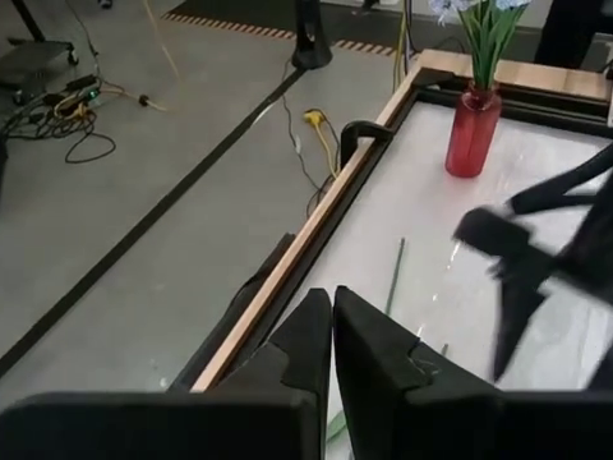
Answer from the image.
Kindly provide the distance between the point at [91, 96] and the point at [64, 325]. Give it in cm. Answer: ~159.7 cm
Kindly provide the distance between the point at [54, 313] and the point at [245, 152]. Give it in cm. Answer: ~106.6 cm
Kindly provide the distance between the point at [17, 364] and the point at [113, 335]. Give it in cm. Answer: ~33.3 cm
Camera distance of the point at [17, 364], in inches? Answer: ~54.1 in
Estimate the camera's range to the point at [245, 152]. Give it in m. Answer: ~1.998 m
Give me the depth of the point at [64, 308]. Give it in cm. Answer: ~151.0 cm
